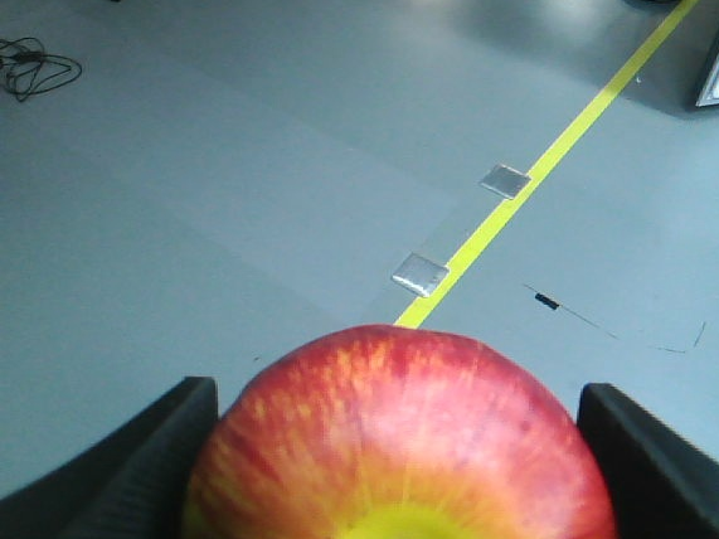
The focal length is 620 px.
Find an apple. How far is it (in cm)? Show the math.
Position in the image: (390, 459)
Endpoints: (198, 458), (593, 458)
Size in the image = 593 - 198 = 395 px
Actual size ~ 6.6 cm
Distance from the camera = focal length * actual size / size in the image = 620 * 6.6 / 395 = 10.4 cm
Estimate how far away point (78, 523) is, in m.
0.07
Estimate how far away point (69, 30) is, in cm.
244.5
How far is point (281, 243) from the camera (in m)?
1.73
